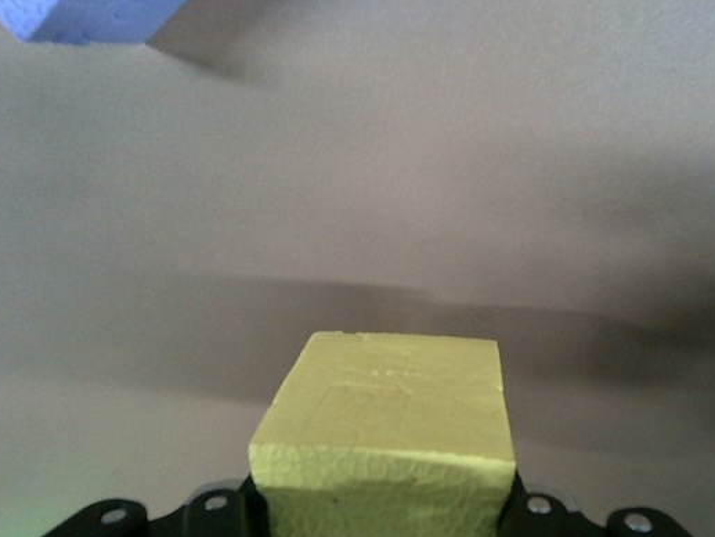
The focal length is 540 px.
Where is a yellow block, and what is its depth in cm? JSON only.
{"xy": [383, 450], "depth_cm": 11.4}
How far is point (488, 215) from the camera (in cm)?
21.1
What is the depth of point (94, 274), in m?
0.23
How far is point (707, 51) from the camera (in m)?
0.18
